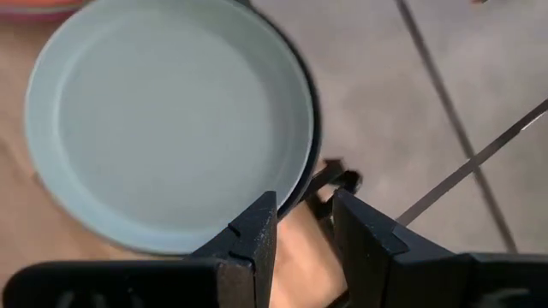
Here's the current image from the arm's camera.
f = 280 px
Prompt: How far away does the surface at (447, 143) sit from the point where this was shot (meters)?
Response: 1.55 metres

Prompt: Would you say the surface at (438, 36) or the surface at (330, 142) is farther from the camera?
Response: the surface at (438, 36)

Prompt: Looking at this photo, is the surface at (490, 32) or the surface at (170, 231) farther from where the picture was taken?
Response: the surface at (490, 32)

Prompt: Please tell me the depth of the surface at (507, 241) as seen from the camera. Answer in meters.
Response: 1.83 metres

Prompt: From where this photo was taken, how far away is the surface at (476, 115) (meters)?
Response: 1.73 metres

